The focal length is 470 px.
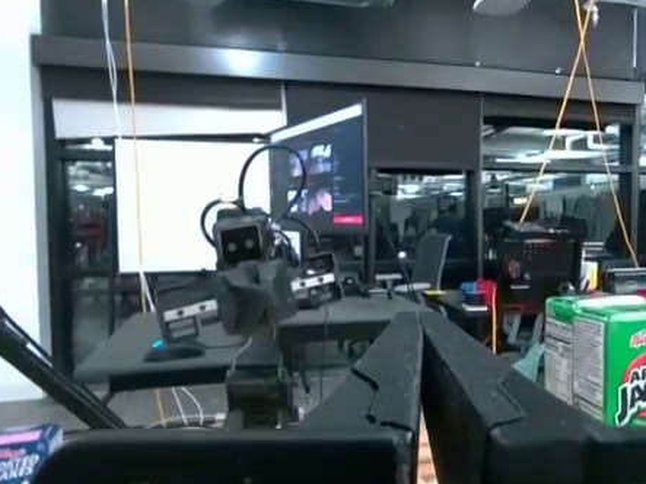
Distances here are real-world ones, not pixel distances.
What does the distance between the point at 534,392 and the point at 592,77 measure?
4.79 m

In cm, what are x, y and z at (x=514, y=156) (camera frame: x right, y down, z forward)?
(171.0, -76.4, 407.3)

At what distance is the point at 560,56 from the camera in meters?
3.94

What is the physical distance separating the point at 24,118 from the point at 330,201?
113.82 inches

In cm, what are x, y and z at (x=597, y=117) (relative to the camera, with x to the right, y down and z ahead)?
(248.5, -113.5, 403.4)

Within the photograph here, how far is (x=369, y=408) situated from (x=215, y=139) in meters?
3.80

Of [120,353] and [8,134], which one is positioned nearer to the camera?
[120,353]

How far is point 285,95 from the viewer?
3721mm

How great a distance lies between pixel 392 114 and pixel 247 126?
1.15m

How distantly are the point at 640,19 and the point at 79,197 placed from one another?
195.24 inches

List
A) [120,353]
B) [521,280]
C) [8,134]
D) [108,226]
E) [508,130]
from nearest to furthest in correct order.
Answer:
[120,353] → [521,280] → [8,134] → [108,226] → [508,130]

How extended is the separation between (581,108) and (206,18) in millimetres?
3225

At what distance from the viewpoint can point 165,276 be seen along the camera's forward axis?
3.61m

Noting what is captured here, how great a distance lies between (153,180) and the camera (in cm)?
362.4

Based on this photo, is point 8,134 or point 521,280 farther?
point 8,134

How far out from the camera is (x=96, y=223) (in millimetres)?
3641

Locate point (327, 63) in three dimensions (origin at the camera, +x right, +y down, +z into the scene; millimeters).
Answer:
(44, -1387, 3710)

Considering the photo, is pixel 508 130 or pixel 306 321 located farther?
pixel 508 130

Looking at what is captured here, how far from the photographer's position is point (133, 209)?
11.825ft

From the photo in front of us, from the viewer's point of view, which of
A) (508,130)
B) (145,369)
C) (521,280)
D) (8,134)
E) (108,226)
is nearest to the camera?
(145,369)

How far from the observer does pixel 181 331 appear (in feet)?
1.64

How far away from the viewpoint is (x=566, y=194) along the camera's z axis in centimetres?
406.5

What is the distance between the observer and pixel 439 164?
3827mm
